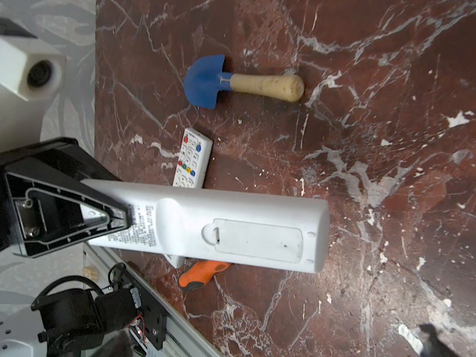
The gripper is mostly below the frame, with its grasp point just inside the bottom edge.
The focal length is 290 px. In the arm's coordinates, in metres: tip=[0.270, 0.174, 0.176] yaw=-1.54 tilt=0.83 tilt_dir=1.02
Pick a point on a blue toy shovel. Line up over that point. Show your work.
Blue toy shovel: pixel (248, 83)
Going straight down, the gripper lands at: (418, 246)
Offset right in the picture ~ -0.160 m
Offset up in the picture ~ 0.139 m
Picture right, in the arm's axes = (cos(yaw), sin(yaw)) = (cos(-1.54), sin(-1.54)) = (0.031, -1.000)
Picture up, in the arm's axes = (-sin(yaw), cos(yaw)) = (1.000, 0.031)
Move = offset right * picture right + offset up * picture up = -0.160 * (0.031, -1.000) + 0.139 * (1.000, 0.031) = (0.134, 0.164) m
Target = tip + move = (0.270, 0.174) + (0.134, 0.164) = (0.404, 0.338) m
Length of the move = sqrt(0.134**2 + 0.164**2) = 0.212 m
Lined up before the move (within 0.02 m)? 0.212 >= 0.02, so no
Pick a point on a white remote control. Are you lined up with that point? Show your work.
White remote control: pixel (225, 228)
Going straight down, the gripper lands at: (418, 246)
Offset right in the picture ~ -0.089 m
Offset up in the picture ~ 0.019 m
Picture right, in the arm's axes = (cos(yaw), sin(yaw)) = (cos(-1.54), sin(-1.54)) = (0.031, -1.000)
Picture up, in the arm's axes = (-sin(yaw), cos(yaw)) = (1.000, 0.031)
Move = offset right * picture right + offset up * picture up = -0.089 * (0.031, -1.000) + 0.019 * (1.000, 0.031) = (0.016, 0.090) m
Target = tip + move = (0.270, 0.174) + (0.016, 0.090) = (0.286, 0.264) m
Length of the move = sqrt(0.016**2 + 0.090**2) = 0.091 m
Lined up (within 0.02 m)? 0.091 >= 0.02, so no
